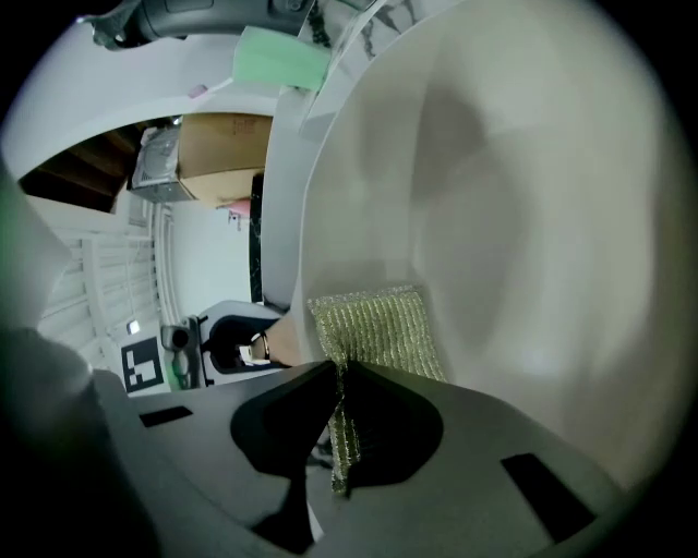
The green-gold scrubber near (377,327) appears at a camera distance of 118 millimetres.
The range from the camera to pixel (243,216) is 955 millimetres.
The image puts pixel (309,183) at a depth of 123 millimetres.
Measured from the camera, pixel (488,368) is 103 millimetres away.
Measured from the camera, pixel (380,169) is 126 millimetres away.
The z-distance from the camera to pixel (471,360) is 114 millimetres.
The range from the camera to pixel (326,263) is 135 millimetres.
